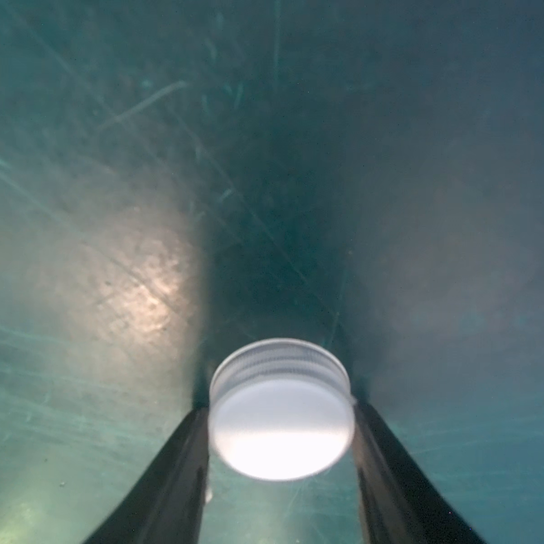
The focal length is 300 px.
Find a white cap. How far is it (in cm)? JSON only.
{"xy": [280, 397], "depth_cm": 7.5}
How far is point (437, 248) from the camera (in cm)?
6.9
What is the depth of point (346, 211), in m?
0.064
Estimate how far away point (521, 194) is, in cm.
6.4
